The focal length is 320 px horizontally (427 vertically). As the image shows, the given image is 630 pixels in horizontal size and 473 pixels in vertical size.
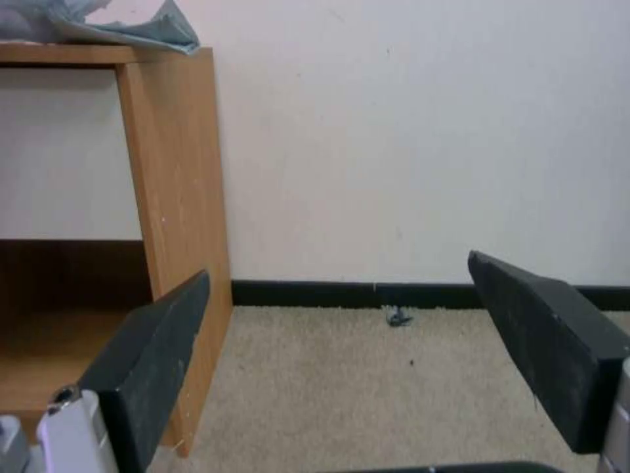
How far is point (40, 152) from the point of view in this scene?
36.1 cm

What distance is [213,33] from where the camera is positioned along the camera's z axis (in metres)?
0.63

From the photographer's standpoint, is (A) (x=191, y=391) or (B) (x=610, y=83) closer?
(A) (x=191, y=391)

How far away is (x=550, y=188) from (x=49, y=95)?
956mm

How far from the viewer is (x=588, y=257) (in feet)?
2.74

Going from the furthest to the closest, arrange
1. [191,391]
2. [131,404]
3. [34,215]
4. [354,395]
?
[354,395]
[191,391]
[34,215]
[131,404]

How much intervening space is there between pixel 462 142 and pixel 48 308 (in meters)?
0.94

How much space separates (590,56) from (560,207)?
260mm

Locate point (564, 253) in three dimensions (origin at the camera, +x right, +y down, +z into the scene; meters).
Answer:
(0.652, 0.030, 0.829)

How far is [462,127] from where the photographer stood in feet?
2.33

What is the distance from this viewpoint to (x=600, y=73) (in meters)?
0.68

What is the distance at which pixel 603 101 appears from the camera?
27.71 inches

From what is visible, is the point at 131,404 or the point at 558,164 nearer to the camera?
the point at 131,404

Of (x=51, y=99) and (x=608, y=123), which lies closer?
(x=51, y=99)

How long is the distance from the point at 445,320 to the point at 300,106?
0.54 m

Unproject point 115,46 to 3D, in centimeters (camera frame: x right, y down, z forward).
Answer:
(-21.0, -15.1, 33.2)

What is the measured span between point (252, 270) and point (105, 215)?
433mm

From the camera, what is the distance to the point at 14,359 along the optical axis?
1.822 feet

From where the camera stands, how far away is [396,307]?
0.85 m

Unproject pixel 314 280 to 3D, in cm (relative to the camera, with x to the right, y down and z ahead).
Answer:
(-0.3, 8.2, 82.2)

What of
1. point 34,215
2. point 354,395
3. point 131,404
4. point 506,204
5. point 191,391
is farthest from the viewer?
point 506,204

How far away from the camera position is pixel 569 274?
851mm

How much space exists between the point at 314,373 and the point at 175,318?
0.61m
